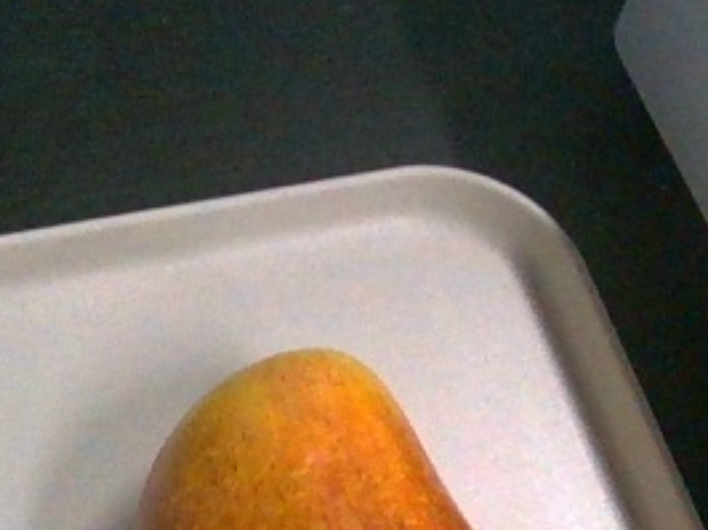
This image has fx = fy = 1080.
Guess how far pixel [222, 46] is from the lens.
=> About 27.3 centimeters.
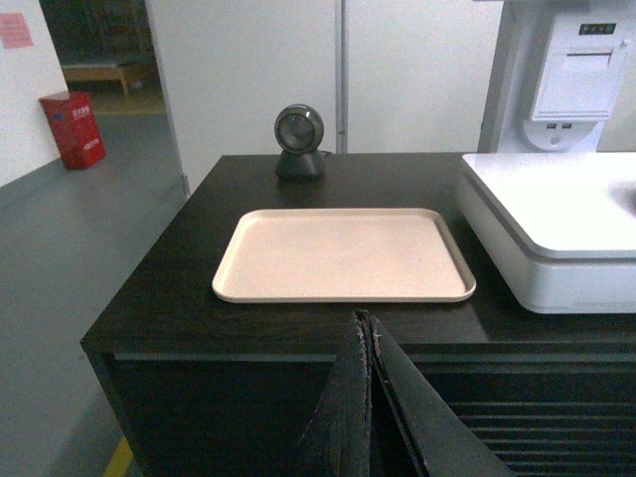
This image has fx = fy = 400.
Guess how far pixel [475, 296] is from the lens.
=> About 44.3 centimeters.
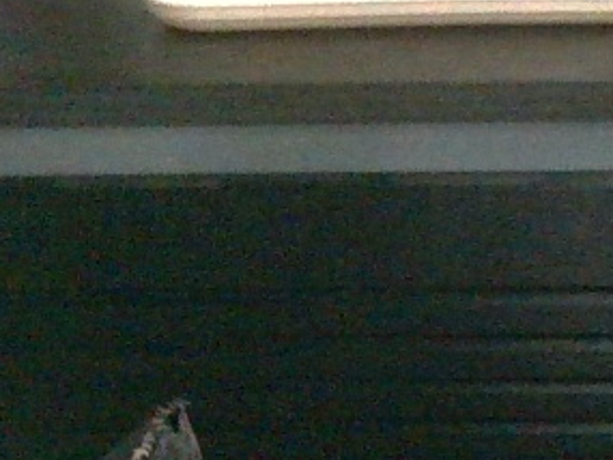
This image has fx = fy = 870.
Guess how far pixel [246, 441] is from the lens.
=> About 38.8 centimeters.
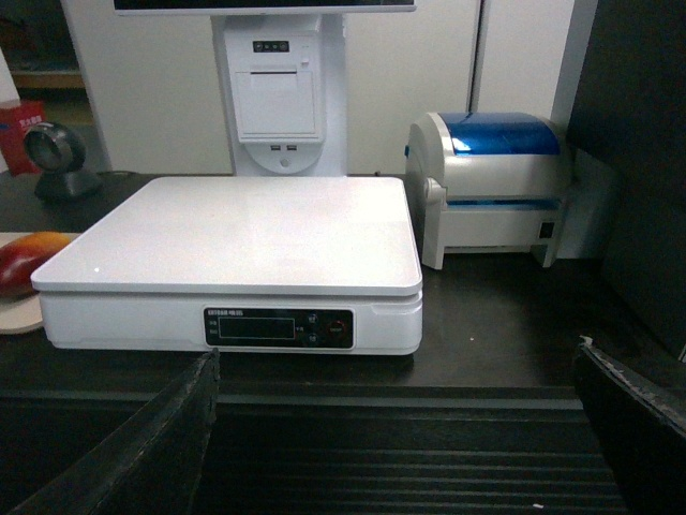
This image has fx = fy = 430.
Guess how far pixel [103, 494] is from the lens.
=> About 6.1 centimeters.
